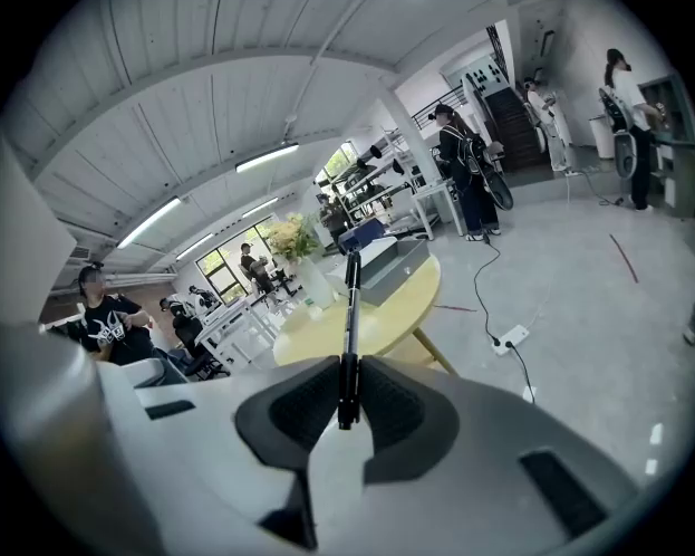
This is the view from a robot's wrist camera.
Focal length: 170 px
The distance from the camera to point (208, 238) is 3.9 meters.
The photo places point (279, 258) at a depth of 0.5 meters.
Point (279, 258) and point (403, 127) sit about 3.3 meters from each other.
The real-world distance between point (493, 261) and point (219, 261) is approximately 5.9 meters.
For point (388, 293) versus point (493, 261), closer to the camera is point (388, 293).
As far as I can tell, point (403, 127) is 2.2 meters from the camera.
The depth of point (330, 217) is 3.7 meters.
